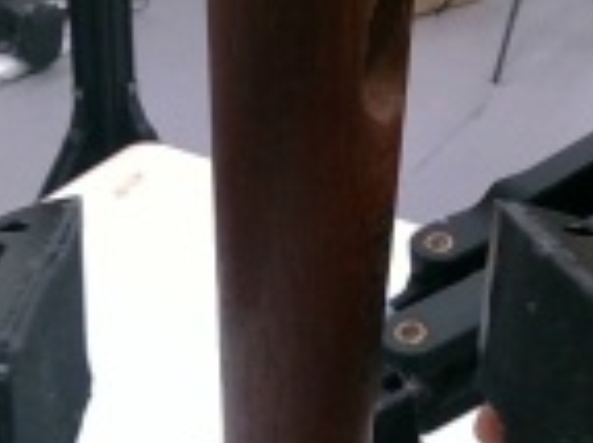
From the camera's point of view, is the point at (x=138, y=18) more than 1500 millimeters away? yes
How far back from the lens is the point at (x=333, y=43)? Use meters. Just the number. 0.079
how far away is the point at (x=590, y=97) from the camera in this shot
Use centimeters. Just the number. 246.0
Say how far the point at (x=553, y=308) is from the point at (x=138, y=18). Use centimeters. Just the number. 287.9
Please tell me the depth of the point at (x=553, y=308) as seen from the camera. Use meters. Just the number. 0.087
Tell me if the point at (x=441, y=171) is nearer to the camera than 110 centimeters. no
